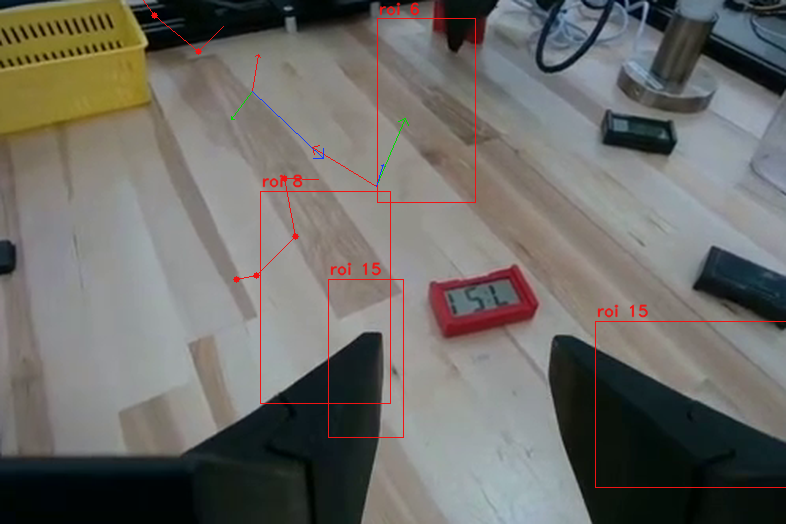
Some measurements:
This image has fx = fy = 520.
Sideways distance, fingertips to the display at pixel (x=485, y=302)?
right by 1.1 inches
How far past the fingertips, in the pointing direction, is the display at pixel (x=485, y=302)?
7.7 inches
